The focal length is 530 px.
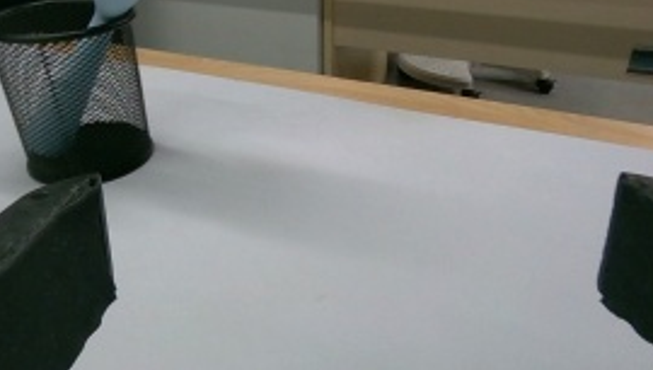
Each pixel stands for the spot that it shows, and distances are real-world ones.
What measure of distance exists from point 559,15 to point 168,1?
3.824ft

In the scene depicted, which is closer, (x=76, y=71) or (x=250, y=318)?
(x=250, y=318)

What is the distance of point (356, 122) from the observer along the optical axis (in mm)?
402

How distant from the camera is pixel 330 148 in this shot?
0.366 meters

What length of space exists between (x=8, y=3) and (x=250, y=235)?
157.2 cm

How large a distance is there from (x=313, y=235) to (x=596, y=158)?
8.01 inches

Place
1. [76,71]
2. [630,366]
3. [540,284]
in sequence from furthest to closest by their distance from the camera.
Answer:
[76,71] > [540,284] > [630,366]

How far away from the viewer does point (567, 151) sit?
362mm

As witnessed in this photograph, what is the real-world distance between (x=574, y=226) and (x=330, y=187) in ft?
0.451

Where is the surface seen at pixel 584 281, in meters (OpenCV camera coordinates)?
(0.120, 0.045, 0.251)

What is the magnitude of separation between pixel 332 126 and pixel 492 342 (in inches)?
8.53

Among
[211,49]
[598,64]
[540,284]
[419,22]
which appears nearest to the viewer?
[540,284]

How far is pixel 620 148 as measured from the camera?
1.192ft

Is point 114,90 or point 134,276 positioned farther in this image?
point 114,90

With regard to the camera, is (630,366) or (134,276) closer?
(630,366)

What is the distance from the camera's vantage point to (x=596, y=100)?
1899mm

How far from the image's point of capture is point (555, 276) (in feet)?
0.833

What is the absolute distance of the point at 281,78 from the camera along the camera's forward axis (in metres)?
0.542

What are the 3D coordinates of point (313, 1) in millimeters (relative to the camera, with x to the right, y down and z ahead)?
(-39, -529, 1485)

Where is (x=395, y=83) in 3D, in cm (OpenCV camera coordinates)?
(27.5, -41.0, 210.8)

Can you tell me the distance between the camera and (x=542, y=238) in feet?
0.916

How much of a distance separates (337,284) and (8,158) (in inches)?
10.09

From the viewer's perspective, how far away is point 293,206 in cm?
30.6
